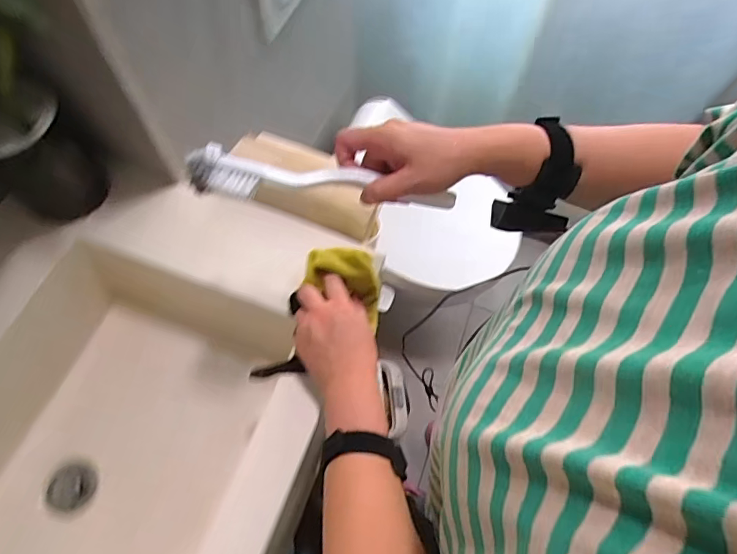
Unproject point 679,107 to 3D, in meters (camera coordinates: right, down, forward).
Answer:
(0.778, -0.423, 1.150)

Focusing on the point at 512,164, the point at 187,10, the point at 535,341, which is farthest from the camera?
the point at 187,10

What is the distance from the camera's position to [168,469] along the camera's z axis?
62.7 cm

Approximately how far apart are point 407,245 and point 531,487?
32.41 inches

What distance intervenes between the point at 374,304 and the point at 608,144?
0.989 ft

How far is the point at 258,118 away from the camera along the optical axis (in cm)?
69.8

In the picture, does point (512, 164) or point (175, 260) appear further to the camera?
point (175, 260)

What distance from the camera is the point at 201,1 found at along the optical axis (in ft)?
1.811

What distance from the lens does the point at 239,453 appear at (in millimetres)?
624

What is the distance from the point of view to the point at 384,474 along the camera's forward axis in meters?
0.384

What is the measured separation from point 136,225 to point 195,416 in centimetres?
27.6

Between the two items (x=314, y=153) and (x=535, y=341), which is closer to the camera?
(x=535, y=341)

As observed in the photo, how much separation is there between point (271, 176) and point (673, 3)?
0.985 metres

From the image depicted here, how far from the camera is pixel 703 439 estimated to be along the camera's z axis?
0.159 metres

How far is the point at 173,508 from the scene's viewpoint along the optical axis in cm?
60.4

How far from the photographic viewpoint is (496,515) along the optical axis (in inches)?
8.45

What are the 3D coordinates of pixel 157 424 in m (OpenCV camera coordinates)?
(-0.298, 0.208, 0.648)

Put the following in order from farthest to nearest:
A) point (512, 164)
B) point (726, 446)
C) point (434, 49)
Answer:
point (434, 49), point (512, 164), point (726, 446)

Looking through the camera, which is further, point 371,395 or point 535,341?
point 371,395

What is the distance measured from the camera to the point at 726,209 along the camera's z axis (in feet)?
0.689

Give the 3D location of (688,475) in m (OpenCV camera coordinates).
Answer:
(0.109, 0.067, 0.156)

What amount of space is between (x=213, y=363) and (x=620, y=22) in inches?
42.50

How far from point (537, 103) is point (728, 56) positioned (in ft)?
1.498
